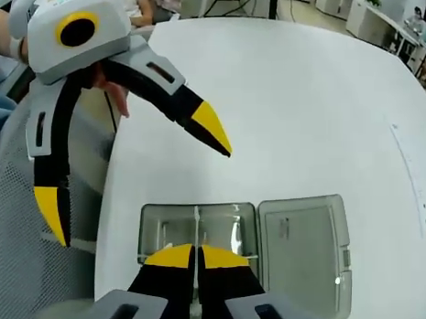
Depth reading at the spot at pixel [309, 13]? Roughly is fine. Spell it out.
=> Two hundred fifty-one centimetres
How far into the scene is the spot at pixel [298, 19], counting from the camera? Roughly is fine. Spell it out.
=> Two hundred twenty-four centimetres
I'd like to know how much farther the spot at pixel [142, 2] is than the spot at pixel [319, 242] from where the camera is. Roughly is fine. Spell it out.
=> Seventy-three centimetres
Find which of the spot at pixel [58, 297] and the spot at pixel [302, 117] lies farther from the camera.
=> The spot at pixel [302, 117]
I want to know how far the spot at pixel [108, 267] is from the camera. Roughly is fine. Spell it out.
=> Nineteen centimetres
